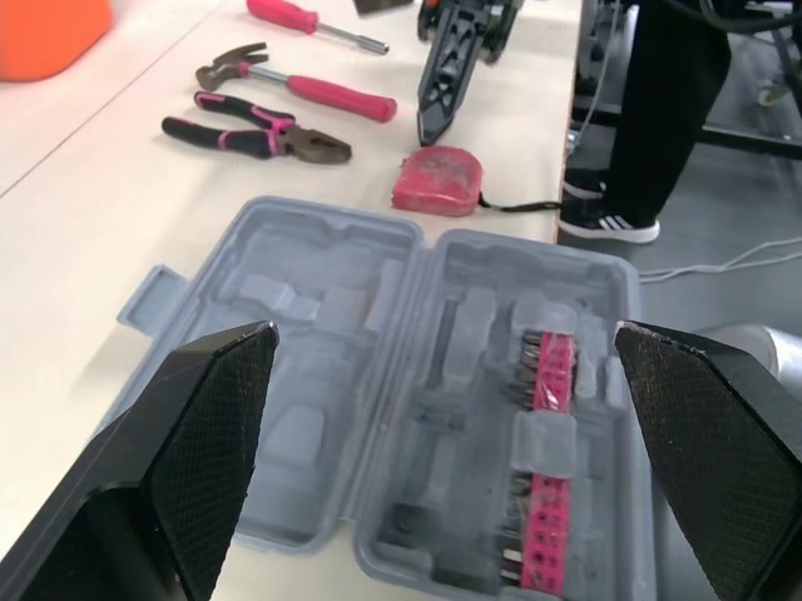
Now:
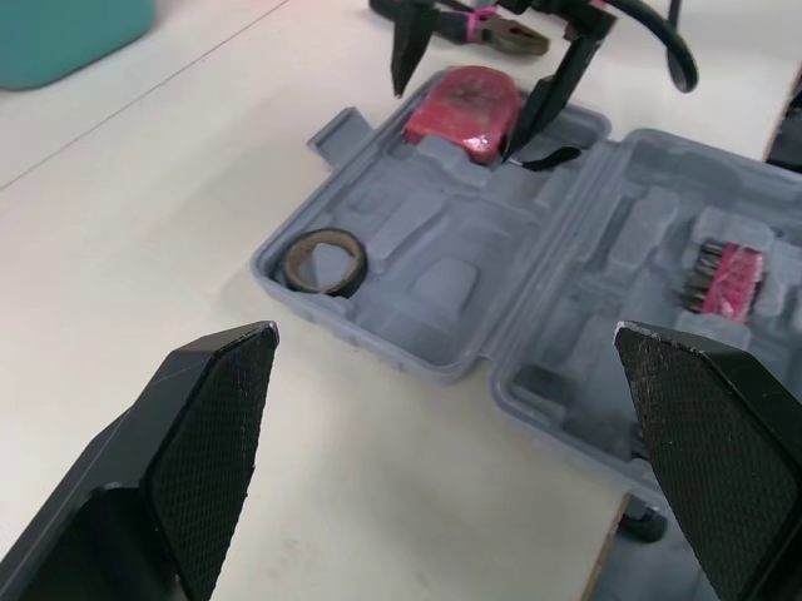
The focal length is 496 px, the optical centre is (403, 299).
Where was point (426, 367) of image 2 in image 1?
[288, 551]
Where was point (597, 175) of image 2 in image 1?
[417, 289]
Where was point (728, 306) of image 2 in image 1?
[553, 397]
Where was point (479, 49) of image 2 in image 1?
[285, 161]
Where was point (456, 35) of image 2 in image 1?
[260, 152]
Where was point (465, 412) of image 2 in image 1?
[340, 578]
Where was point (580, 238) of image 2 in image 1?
[414, 360]
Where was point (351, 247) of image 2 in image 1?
hidden
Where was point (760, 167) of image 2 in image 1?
[552, 249]
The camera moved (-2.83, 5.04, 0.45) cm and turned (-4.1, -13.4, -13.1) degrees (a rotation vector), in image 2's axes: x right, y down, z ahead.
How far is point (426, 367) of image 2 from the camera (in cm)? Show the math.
In image 1: (288, 551)
Lens distortion: small
With the camera's turn undone = (288, 551) rotated by (4.1, 13.4, 13.1) degrees = (361, 482)
Parallax in y = 482 - 367 = 115 px
Pixels from centre = 482 - 299 = 183 px
Depth = (focal length × move down - pixels from centre × move ahead) / parallax = (496 × 5.04 - 183 × 0.45) / 115 = (2499.84 - 82.35) / 115 = 2417.49 / 115 = 21.0 cm
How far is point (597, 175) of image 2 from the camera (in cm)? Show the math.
In image 1: (417, 289)
Lens distortion: small
With the camera's turn undone = (417, 289) rotated by (4.1, 13.4, 13.1) degrees = (542, 270)
Parallax in y = 270 - 175 = 95 px
Pixels from centre = 270 - 299 = -29 px
Depth = (focal length × move down - pixels from centre × move ahead) / parallax = (496 × 5.04 - (-29) × 0.45) / 95 = (2499.84 - (-13.05)) / 95 = 2512.89 / 95 = 26.5 cm
